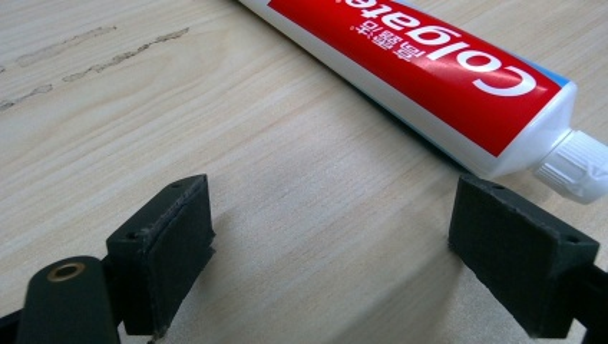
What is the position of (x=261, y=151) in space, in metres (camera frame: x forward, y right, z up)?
(0.120, -0.016, 0.008)

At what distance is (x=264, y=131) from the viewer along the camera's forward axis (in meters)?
0.124

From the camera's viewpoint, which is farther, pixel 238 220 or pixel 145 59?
pixel 145 59

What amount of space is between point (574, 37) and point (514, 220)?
0.468ft

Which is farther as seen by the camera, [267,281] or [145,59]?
[145,59]

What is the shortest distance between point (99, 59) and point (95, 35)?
1.8 centimetres

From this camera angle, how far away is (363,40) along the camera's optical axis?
11.1 centimetres

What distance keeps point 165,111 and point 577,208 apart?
0.160 meters

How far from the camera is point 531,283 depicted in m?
0.065

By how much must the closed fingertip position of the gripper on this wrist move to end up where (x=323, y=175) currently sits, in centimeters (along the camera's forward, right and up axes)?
(0.1, -0.3, 0.6)

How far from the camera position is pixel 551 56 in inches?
5.75

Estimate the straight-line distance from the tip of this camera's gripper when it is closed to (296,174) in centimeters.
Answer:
1.4

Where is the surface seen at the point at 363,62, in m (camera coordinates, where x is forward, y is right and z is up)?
(0.113, 0.022, 0.040)

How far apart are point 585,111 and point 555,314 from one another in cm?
11.0

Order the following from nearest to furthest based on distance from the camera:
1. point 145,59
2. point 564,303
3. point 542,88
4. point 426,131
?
point 564,303 < point 542,88 < point 426,131 < point 145,59

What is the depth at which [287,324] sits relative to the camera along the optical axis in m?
0.092

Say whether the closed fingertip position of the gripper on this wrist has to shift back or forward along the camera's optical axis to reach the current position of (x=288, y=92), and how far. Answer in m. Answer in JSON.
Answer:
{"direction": "forward", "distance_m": 0.021}

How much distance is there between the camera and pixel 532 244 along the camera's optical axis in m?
0.064

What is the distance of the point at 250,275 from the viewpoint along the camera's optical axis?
98 millimetres

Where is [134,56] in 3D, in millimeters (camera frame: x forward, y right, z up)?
(144, -79, 54)

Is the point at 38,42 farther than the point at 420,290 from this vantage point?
Yes

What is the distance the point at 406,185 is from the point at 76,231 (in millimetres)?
116

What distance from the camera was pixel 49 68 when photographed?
0.463 feet

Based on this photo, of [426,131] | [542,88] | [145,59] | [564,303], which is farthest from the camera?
[145,59]

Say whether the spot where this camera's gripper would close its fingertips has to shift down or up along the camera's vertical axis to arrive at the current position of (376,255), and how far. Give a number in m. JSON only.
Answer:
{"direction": "down", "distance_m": 0.020}

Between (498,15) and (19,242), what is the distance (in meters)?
0.230

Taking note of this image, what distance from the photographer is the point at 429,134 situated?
0.108 metres
